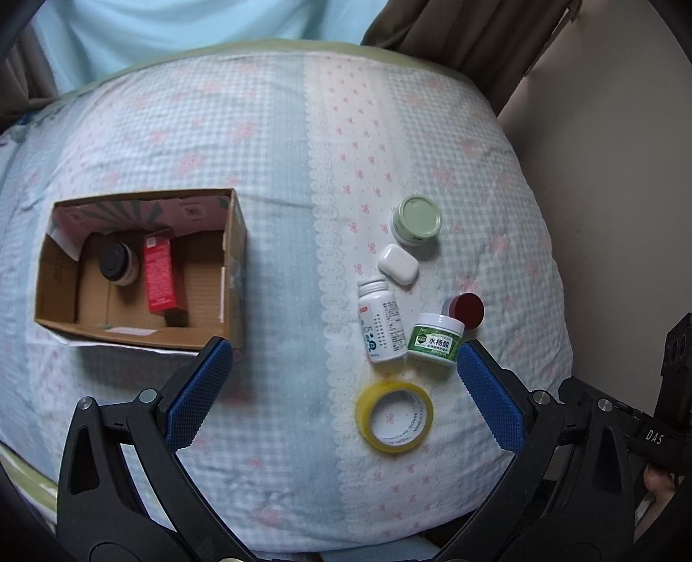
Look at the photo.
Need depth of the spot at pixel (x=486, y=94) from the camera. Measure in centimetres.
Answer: The camera sees the spot at pixel (x=486, y=94) at a depth of 65.2 cm.
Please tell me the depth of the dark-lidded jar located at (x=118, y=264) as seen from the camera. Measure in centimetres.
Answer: The range from the camera to the dark-lidded jar located at (x=118, y=264) is 25.2 cm.
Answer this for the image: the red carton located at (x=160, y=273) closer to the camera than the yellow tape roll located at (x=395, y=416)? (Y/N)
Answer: Y
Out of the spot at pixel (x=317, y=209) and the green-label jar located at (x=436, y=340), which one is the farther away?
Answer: When the spot at pixel (x=317, y=209) and the green-label jar located at (x=436, y=340) are compared by camera distance, the farther is the spot at pixel (x=317, y=209).
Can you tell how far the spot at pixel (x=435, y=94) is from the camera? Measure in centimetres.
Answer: Seen from the camera, the spot at pixel (x=435, y=94) lies at a depth of 50.8 cm.
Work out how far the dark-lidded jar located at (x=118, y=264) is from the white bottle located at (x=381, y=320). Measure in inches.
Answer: The 3D distance between the dark-lidded jar located at (x=118, y=264) and the white bottle located at (x=381, y=320) comes to 13.7 in.
